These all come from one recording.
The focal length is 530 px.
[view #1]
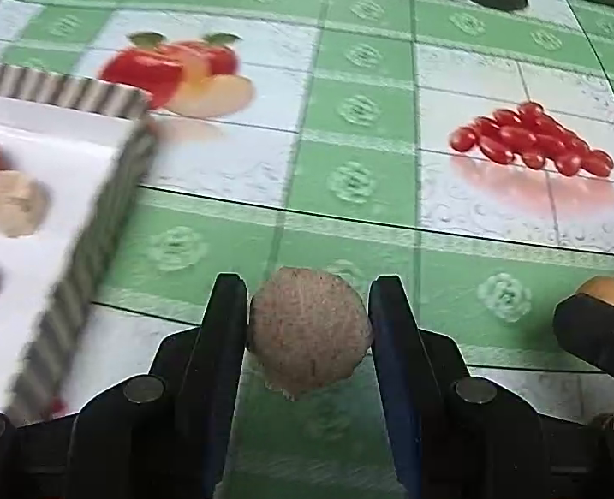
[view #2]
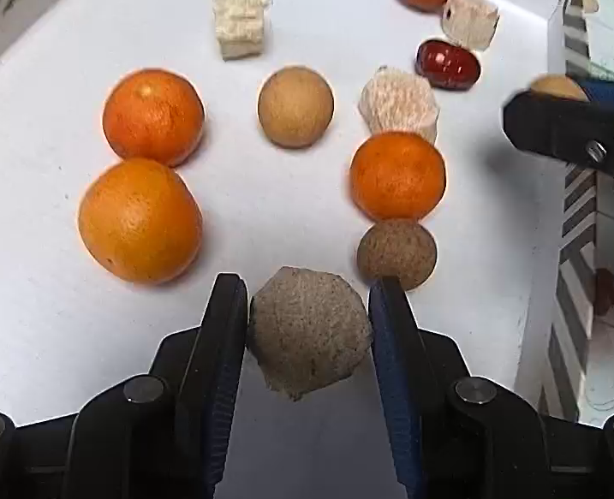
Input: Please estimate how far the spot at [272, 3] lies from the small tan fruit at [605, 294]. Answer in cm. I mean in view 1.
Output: The distance separating the spot at [272, 3] and the small tan fruit at [605, 294] is roughly 27.0 cm.
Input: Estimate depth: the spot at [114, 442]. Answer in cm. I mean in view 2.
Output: The spot at [114, 442] has a depth from the camera of 7.0 cm.
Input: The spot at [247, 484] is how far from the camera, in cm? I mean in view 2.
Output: The camera's distance to the spot at [247, 484] comes out to 13.2 cm.
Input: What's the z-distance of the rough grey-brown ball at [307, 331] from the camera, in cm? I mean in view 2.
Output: In camera coordinates, the rough grey-brown ball at [307, 331] has a depth of 11.4 cm.
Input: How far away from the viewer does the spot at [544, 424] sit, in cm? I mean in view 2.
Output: The z-distance from the camera to the spot at [544, 424] is 7.3 cm.
